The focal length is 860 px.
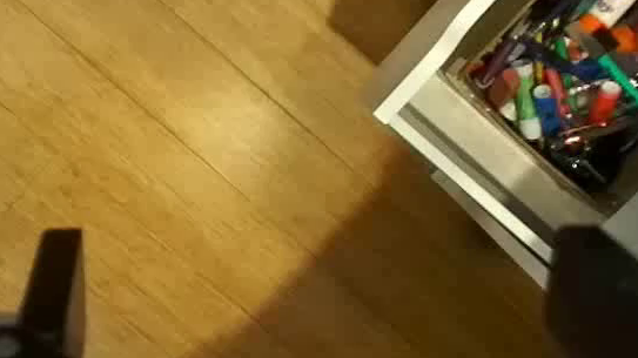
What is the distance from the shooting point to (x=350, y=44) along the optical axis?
4.162ft

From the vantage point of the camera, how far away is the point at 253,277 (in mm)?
1332

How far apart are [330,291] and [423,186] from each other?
212 mm

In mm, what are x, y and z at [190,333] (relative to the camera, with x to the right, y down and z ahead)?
(-202, 244, 1345)

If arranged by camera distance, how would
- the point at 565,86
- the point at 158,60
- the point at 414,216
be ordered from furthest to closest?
the point at 414,216
the point at 158,60
the point at 565,86

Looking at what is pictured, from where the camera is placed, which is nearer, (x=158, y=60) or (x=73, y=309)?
(x=73, y=309)

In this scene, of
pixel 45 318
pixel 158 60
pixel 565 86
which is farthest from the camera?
pixel 158 60

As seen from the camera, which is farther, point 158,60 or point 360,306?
point 360,306

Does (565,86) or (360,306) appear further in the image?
(360,306)

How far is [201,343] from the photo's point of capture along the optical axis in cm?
135.0

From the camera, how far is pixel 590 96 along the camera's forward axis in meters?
0.90

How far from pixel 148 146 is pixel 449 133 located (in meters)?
0.53

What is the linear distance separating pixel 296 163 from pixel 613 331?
115.4cm

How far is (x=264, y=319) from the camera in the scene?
4.424 ft

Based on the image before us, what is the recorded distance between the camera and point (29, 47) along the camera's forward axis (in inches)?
48.05

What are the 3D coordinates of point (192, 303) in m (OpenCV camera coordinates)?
(-0.198, 0.195, 1.335)

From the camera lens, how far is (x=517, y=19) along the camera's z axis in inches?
34.44

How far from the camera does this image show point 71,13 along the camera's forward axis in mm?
1216

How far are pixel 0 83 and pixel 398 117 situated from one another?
26.92 inches

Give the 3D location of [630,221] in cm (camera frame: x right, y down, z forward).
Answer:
(27.7, 3.8, 85.7)

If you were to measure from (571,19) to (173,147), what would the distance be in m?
0.61

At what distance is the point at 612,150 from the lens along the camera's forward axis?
91.8 centimetres

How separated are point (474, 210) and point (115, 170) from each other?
520 millimetres
